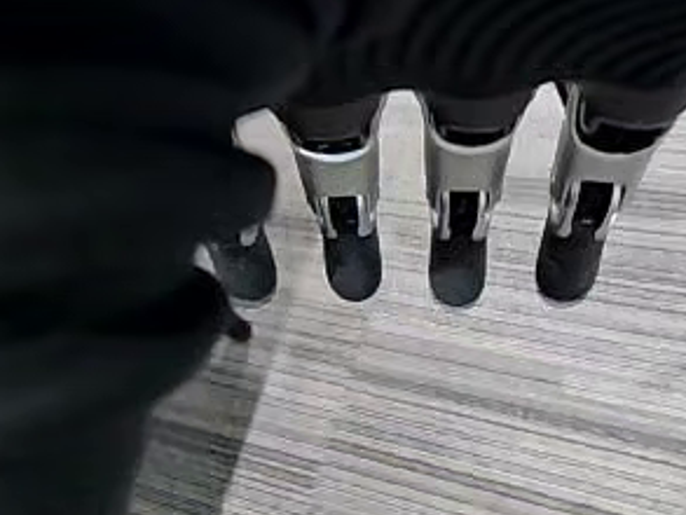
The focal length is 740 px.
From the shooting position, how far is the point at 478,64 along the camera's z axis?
0.094m

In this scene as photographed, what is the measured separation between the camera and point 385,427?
2.074ft

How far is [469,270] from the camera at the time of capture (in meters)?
0.192

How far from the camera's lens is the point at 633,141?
0.429ft

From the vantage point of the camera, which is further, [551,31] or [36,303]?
[551,31]

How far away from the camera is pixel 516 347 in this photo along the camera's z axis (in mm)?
620

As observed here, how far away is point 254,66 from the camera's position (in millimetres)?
70

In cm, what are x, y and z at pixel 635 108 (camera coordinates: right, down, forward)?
(4.4, -2.2, 11.4)

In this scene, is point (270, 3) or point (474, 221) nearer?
point (270, 3)

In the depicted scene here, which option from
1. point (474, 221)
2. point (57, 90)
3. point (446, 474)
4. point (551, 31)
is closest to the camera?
point (57, 90)

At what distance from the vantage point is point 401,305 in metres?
0.680

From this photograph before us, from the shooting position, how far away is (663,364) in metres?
0.567

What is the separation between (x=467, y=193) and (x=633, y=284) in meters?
0.483

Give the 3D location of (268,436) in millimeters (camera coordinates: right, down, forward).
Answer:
(-71, 166, 672)

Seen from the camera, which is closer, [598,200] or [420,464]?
[598,200]

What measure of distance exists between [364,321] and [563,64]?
59.7 cm

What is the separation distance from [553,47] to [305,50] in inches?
1.32

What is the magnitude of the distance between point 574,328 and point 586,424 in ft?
0.276

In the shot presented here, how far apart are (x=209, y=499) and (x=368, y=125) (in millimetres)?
590

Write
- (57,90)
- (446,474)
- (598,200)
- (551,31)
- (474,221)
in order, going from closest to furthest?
1. (57,90)
2. (551,31)
3. (598,200)
4. (474,221)
5. (446,474)

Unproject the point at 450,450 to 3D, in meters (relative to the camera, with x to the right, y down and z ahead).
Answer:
(0.090, 0.162, 0.601)

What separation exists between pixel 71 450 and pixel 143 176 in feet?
0.078

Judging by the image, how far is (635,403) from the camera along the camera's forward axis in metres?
0.561
